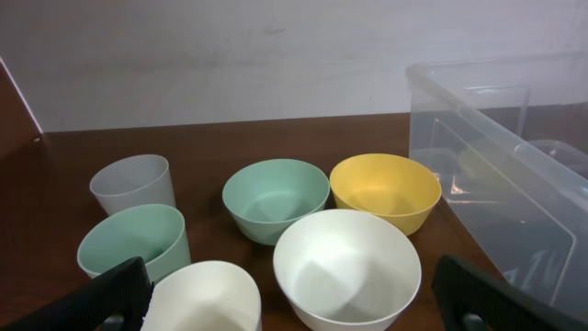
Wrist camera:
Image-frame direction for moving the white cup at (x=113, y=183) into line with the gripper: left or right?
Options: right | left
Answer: right
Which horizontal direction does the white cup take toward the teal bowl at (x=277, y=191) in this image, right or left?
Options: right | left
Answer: right
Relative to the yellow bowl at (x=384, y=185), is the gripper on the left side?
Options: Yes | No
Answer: Yes
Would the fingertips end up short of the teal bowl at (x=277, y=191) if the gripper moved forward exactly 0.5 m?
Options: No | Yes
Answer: No
